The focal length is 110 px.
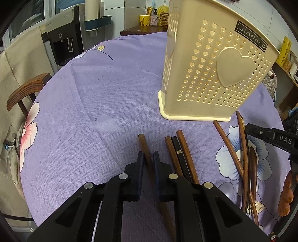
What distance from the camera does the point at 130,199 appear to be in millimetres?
65

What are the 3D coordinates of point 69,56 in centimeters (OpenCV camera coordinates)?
(-53.7, -47.0, 52.9)

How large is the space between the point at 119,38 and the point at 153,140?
1.339 feet

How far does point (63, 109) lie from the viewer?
159 millimetres

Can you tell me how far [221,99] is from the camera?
0.417 feet

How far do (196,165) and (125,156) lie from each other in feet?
0.29

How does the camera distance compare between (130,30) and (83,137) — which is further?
(130,30)

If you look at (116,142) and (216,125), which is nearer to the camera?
(116,142)

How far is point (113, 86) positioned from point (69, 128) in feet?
0.35

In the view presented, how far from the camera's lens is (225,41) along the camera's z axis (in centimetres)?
6.1

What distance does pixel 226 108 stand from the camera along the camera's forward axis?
0.14 m

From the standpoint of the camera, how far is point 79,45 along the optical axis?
1.482 feet

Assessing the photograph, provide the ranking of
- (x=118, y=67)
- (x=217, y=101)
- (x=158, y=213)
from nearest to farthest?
1. (x=158, y=213)
2. (x=217, y=101)
3. (x=118, y=67)

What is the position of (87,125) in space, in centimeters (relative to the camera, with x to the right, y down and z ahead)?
(-8.8, 0.0, 14.5)

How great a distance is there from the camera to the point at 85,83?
0.20 m

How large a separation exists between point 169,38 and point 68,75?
0.25 m

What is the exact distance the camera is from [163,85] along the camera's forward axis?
0.521 feet
